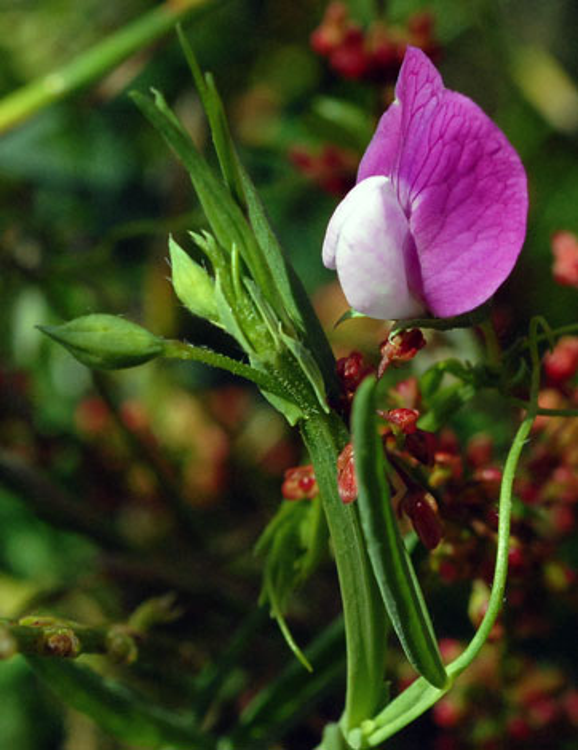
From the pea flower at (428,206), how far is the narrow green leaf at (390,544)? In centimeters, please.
2.9 centimeters.
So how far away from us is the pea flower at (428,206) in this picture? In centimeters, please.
13.3 centimeters.
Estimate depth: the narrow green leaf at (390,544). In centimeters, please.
12.7 centimeters.
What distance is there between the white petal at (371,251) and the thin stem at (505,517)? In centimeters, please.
2.5 centimeters.
